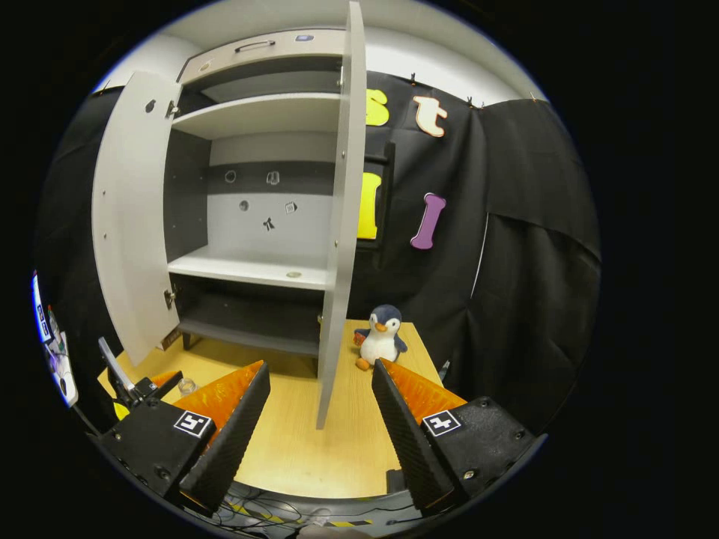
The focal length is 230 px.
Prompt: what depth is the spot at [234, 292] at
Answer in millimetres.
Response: It's roughly 717 millimetres from the lens.

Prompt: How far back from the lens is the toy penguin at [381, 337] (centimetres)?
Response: Estimated at 62.1 centimetres.

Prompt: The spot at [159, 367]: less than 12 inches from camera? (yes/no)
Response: No.

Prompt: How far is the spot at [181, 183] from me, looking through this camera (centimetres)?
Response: It's 45.3 centimetres away.

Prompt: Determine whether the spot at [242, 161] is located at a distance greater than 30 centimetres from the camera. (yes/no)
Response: Yes.

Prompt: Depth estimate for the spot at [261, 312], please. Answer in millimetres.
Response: Somewhere near 643 millimetres.

